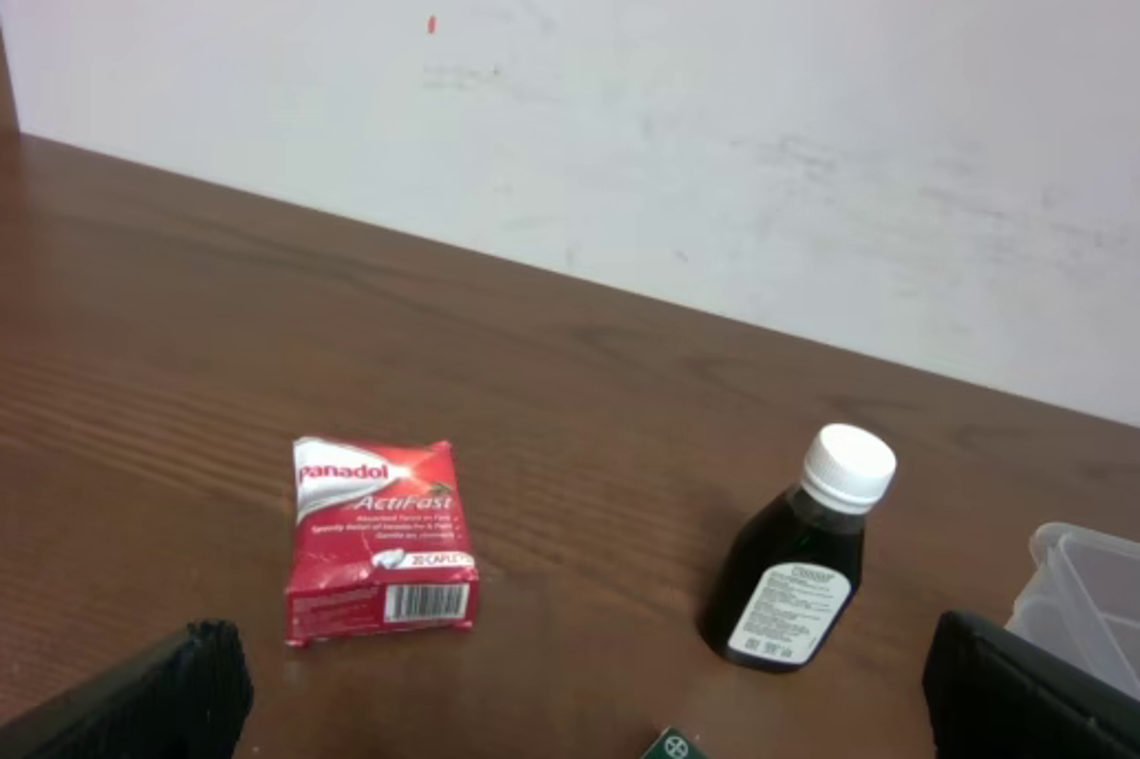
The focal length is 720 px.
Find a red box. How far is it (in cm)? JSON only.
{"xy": [382, 541], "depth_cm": 27.3}
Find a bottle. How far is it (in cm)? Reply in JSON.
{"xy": [808, 550], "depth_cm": 27.0}
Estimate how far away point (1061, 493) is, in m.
0.490
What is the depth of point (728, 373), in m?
0.529
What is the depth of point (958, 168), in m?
0.526
